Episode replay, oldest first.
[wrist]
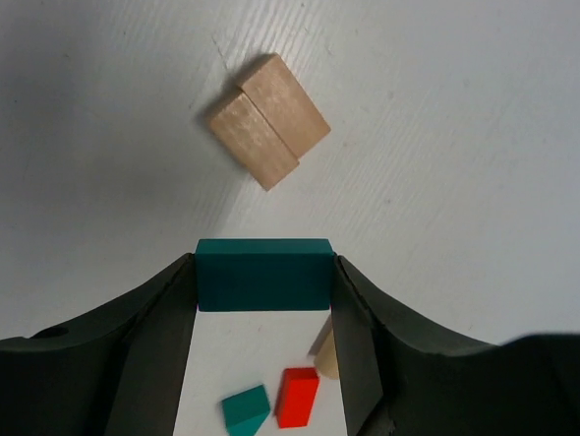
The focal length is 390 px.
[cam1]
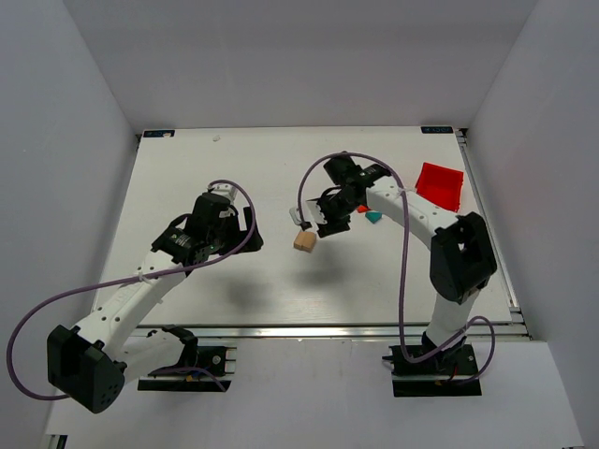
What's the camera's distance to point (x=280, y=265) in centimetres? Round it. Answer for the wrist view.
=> 14 cm
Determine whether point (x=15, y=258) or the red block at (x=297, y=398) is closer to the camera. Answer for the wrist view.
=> Point (x=15, y=258)
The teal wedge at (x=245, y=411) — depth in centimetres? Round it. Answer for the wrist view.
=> 28 cm
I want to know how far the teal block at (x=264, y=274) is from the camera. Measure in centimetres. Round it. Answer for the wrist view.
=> 14 cm
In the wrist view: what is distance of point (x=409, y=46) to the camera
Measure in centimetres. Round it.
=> 23 cm
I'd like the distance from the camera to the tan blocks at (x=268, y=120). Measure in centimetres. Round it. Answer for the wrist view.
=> 20 cm
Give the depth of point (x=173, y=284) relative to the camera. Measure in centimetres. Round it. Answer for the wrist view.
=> 11 cm
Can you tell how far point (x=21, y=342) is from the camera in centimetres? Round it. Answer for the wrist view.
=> 6 cm
